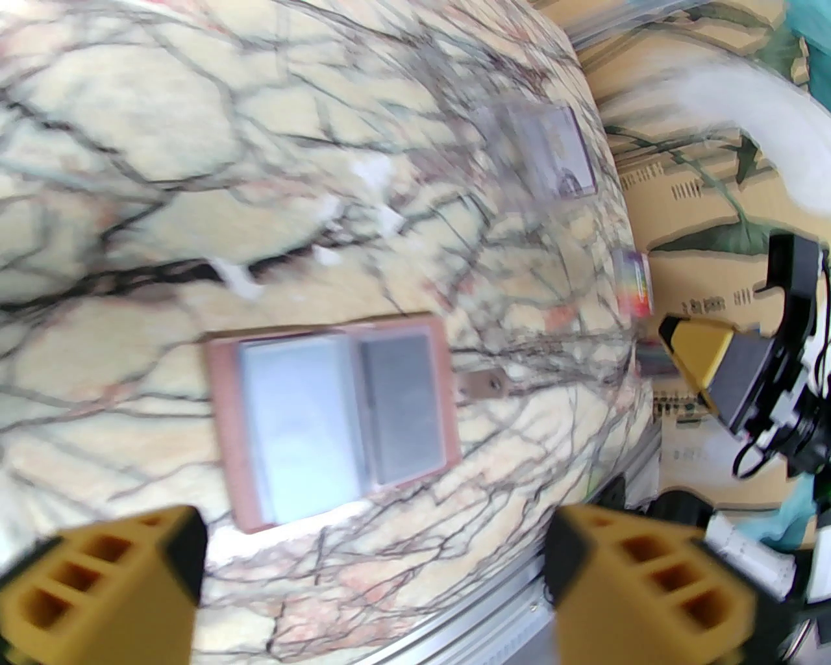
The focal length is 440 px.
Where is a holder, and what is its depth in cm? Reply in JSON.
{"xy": [330, 422], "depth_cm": 22.8}
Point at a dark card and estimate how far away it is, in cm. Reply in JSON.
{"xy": [398, 410], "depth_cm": 25.7}
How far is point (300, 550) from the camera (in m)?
0.218
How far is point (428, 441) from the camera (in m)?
0.268
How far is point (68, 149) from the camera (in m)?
0.162
